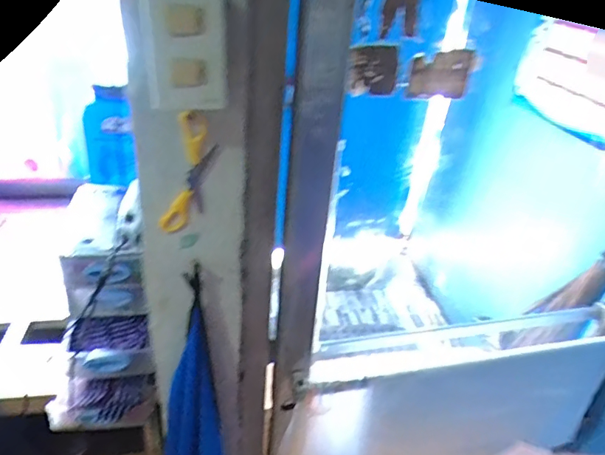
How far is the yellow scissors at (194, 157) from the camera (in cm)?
54.3
